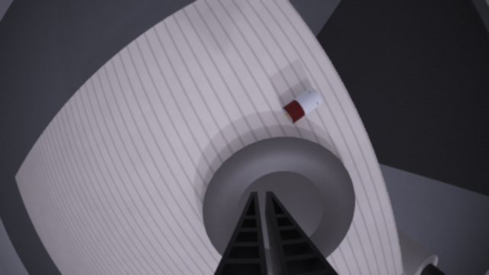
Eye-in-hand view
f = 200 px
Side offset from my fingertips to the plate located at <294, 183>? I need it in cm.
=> For the plate located at <294, 183>: 6 cm right.
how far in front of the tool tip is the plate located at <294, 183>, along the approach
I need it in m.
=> I'd say 0.14 m.
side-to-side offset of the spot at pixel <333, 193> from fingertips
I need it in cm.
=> Just about 12 cm right.
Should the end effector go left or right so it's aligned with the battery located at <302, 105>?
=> The battery located at <302, 105>? right.
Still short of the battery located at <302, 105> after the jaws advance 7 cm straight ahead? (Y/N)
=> Y.
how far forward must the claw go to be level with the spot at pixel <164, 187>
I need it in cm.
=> 15 cm along the approach axis.
